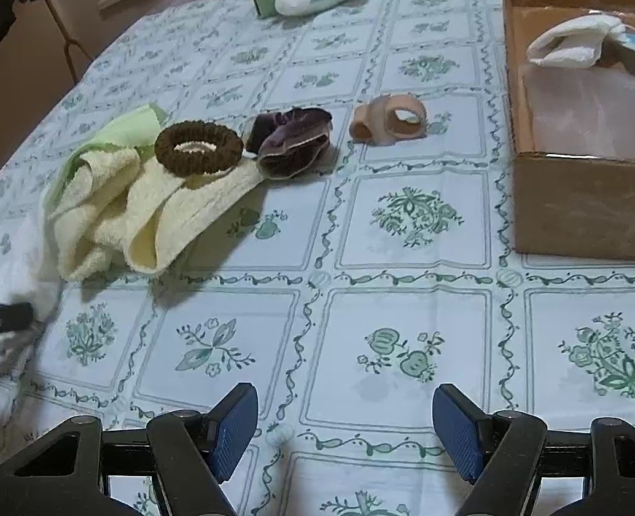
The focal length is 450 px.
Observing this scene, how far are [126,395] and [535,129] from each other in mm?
285

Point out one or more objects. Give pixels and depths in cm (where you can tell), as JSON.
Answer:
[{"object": "brown hair tie", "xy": [198, 147]}, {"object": "purple scrunchie", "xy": [293, 141], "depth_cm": 28.0}, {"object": "tan ring", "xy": [392, 117]}]

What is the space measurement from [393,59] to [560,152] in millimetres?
205

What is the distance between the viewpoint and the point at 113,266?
309 millimetres

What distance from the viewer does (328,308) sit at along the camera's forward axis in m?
0.235

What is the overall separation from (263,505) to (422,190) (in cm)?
19.3

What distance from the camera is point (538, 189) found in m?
0.186

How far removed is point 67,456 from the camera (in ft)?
0.252

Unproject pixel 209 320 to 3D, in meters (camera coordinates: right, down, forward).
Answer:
(-0.061, 0.034, 0.253)

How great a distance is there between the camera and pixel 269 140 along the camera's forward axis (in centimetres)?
28.8

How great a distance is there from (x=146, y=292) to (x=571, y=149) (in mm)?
271

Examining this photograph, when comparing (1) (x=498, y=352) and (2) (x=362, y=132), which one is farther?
(2) (x=362, y=132)

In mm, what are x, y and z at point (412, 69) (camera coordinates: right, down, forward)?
(79, -162, 363)

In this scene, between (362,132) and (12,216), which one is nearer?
(362,132)

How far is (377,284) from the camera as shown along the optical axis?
235 millimetres

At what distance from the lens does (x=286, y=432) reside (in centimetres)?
19.8

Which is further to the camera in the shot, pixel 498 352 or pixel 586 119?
pixel 586 119

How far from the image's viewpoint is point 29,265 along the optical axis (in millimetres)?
289
